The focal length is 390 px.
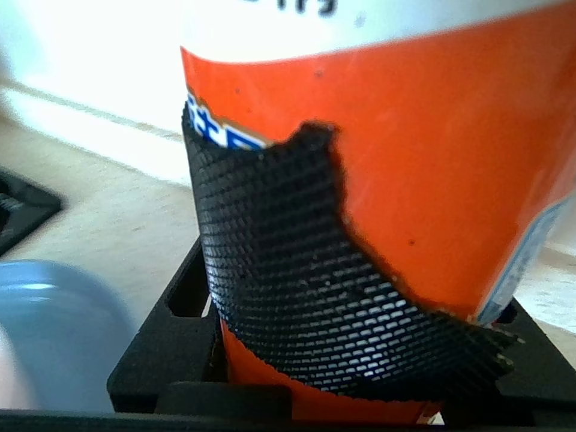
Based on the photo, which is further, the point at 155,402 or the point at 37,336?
the point at 37,336

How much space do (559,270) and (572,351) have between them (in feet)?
0.135

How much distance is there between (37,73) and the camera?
0.303 m

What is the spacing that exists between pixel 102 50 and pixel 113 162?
0.354 feet

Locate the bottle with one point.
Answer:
[435, 168]

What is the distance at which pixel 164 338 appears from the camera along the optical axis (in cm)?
8.3

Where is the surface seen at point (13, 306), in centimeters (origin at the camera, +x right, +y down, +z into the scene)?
(-15.9, 5.2, 22.6)

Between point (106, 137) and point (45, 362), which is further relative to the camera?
point (106, 137)

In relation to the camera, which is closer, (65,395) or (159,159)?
(65,395)

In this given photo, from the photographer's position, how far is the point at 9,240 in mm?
270

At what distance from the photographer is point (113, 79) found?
26.8 centimetres

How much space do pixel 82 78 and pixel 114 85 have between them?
0.031 m

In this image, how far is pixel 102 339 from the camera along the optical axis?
0.210m

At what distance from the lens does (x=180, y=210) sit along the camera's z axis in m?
0.294

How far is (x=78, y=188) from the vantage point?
315 mm

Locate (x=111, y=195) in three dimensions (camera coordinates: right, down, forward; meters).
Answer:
(-0.138, -0.016, 0.309)

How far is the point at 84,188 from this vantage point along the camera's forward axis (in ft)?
1.034
